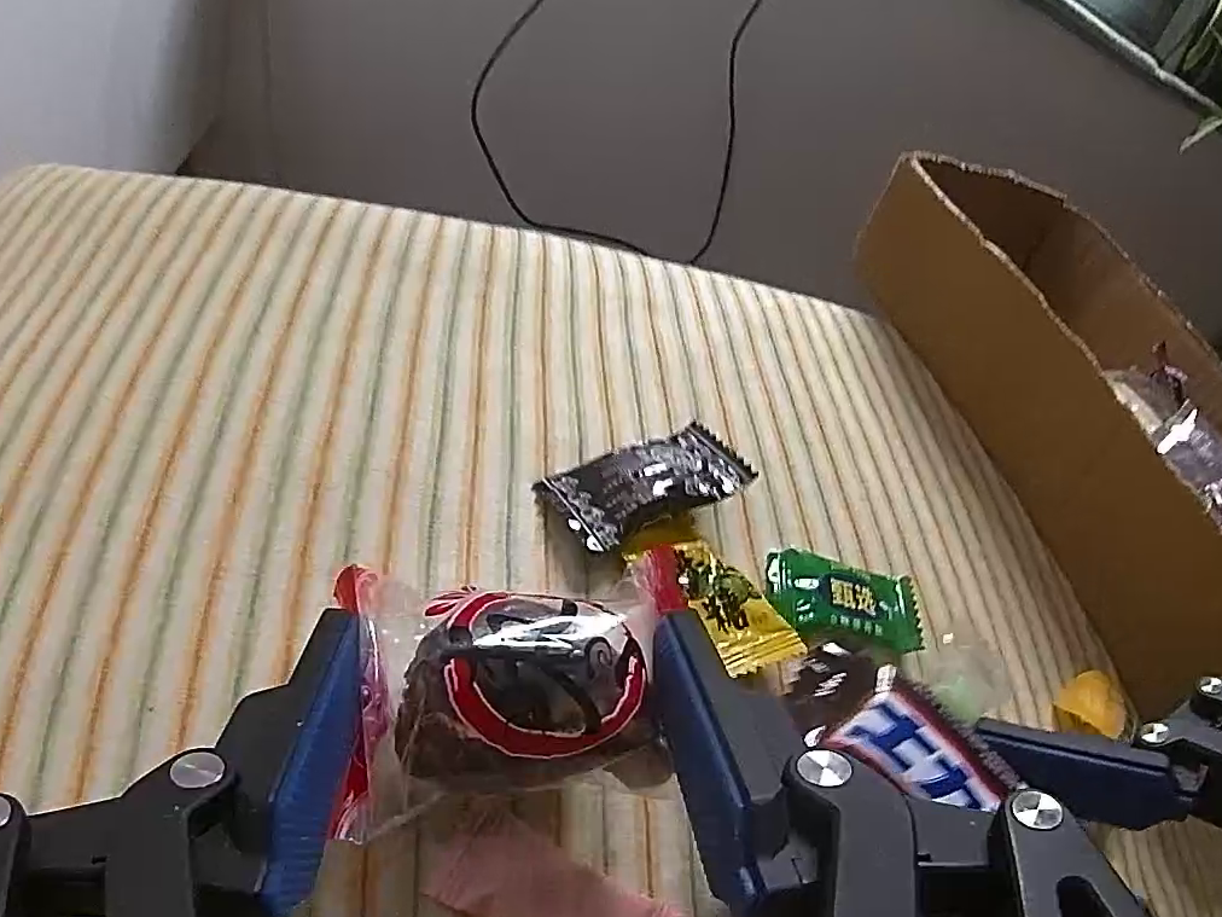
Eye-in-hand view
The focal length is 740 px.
Which side edge of the image is the green candy at 847,607 not nearer to than the black wrapper, right or left? Format: JSON
Answer: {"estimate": "left"}
To reach the green candy at 847,607 starting at the black wrapper, which would be the wrong way to move in the image, left or right? Format: JSON
Answer: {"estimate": "left"}
If a marble started at the long open cardboard box at 1046,431 and rolled straight toward the right edge of the photo, would it cross the photo's centre line? Format: JSON
Answer: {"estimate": "no"}
